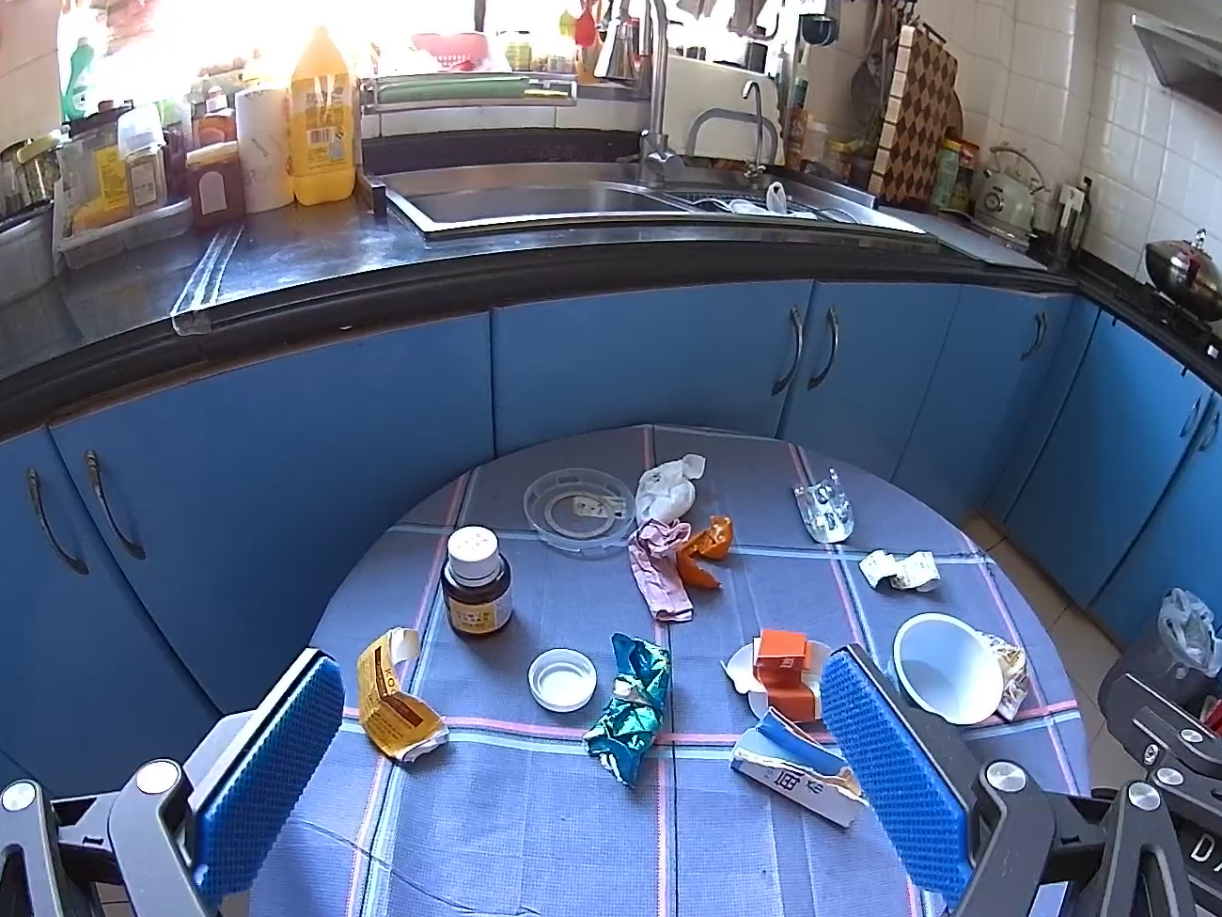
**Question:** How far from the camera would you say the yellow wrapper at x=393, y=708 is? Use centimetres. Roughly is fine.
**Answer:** 30 cm

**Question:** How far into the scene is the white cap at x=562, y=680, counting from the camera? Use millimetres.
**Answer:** 350 mm

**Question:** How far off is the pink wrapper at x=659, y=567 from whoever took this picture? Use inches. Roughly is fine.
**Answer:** 17 in

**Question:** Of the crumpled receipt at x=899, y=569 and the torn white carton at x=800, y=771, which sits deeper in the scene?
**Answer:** The crumpled receipt

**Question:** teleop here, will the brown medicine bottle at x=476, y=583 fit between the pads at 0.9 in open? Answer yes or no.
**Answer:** No

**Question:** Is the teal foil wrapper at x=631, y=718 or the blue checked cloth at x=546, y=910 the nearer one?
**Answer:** The blue checked cloth

